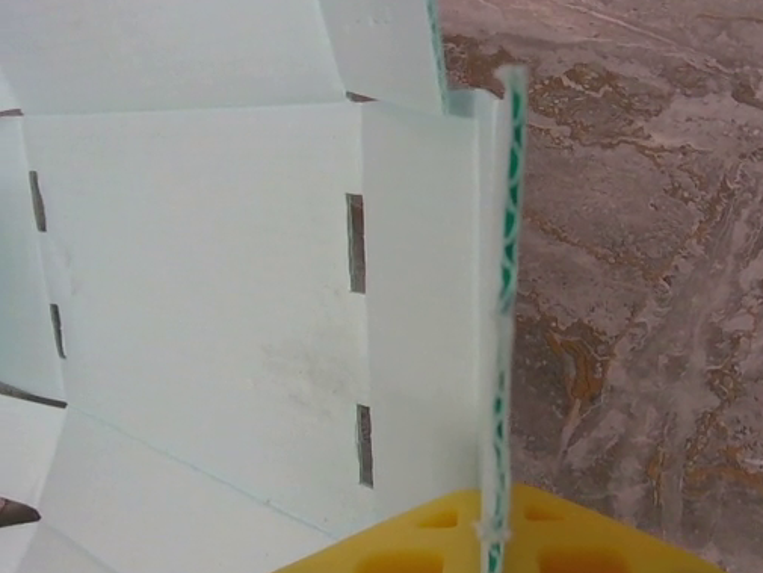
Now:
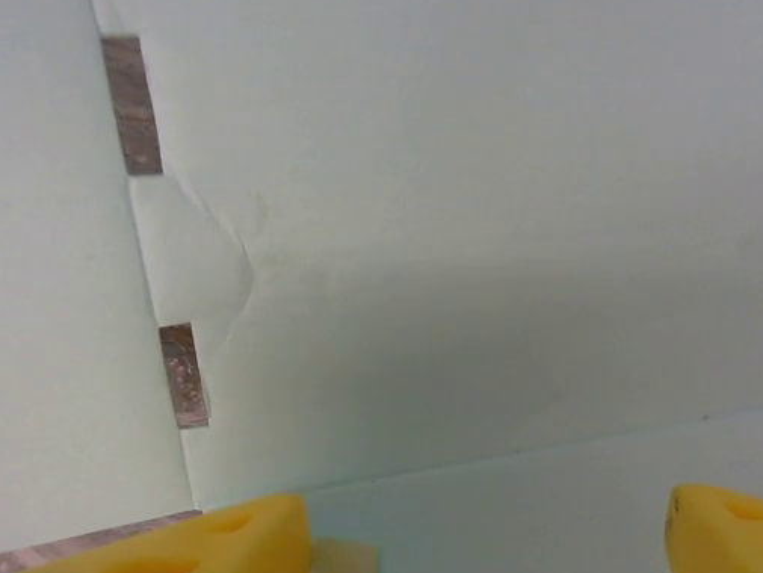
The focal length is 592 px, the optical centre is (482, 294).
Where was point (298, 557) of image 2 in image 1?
on the gripper
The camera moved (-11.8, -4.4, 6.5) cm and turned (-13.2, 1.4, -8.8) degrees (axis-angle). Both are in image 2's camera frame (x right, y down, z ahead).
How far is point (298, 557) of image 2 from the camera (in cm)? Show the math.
Match in image 1: it moves with the camera, so can't triangulate
Estimated depth ≈ 8.9 cm
